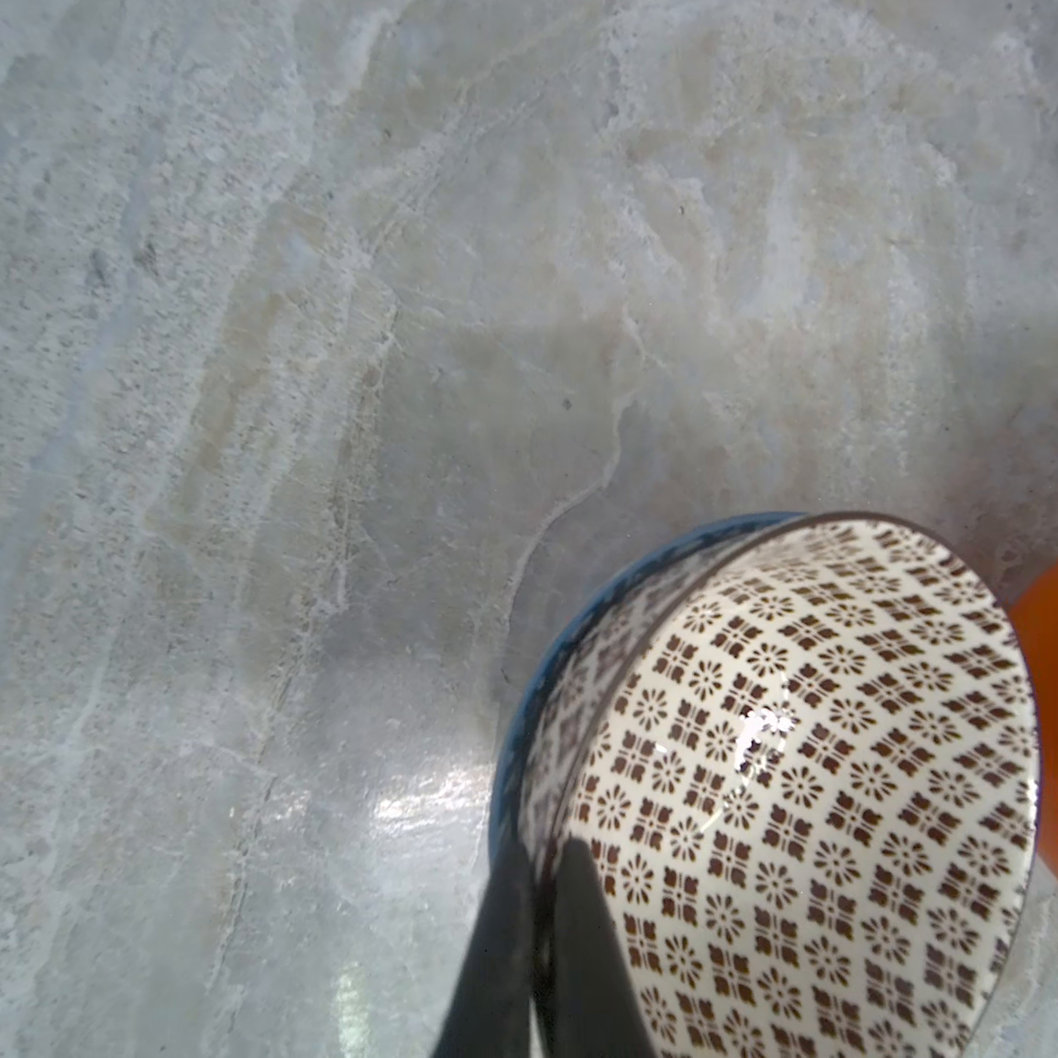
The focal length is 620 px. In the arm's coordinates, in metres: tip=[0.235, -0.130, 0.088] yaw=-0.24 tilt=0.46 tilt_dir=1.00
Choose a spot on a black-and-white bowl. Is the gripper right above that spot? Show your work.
Black-and-white bowl: pixel (799, 776)
Where the gripper would land: (487, 705)
Gap right in the image ≈ 0.073 m
Gap up in the image ≈ -0.010 m
Image right, in the arm's axes = (cos(yaw), sin(yaw)) = (cos(-0.24), sin(-0.24)) = (0.971, -0.238)
Image up, in the arm's axes = (-sin(yaw), cos(yaw)) = (0.238, 0.971)
Move = gap right × image right + gap up × image up = 0.073 × (0.971, -0.238) + (-0.010) × (0.238, 0.971) = (0.069, -0.027) m
Goal = tip + move = (0.235, -0.130) + (0.069, -0.027) = (0.304, -0.157) m
Distance to move = √(0.069² + (-0.027)²) = 0.074 m
Lined up (within 0.02 m)? 0.074 ≥ 0.02, so no
